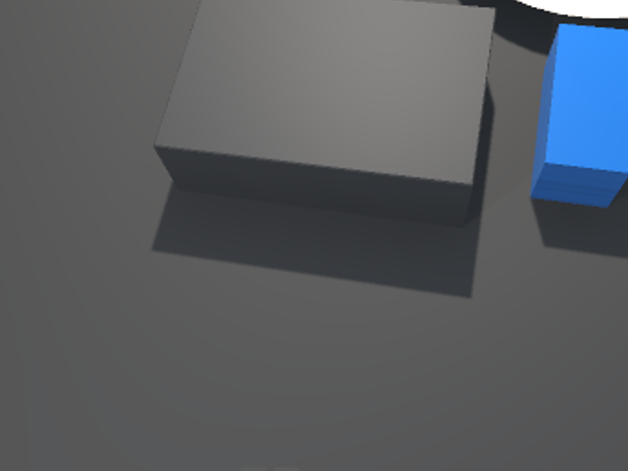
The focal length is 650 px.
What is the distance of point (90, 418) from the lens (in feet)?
1.110

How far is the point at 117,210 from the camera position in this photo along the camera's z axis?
0.393 m

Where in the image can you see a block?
(586, 115)

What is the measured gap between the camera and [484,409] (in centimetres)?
32.1

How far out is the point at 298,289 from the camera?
0.359 meters

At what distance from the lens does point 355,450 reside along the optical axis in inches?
12.52

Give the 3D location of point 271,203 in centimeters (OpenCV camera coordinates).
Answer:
(-2.5, -1.8, 38.5)

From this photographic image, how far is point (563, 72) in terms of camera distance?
1.181 ft

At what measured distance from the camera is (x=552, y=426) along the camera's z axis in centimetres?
31.4

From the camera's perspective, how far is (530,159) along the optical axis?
380mm
